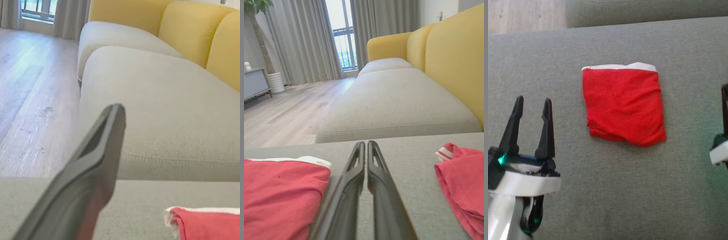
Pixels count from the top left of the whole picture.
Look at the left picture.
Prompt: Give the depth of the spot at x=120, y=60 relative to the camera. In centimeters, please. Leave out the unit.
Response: 123.5

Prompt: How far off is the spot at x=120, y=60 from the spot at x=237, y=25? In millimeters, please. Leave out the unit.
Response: 596

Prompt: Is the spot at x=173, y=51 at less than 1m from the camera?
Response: no

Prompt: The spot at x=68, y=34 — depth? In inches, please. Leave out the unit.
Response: 141.0

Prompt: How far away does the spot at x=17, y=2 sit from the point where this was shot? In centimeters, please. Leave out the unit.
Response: 340.5

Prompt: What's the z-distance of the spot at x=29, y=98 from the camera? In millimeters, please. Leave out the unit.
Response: 1713

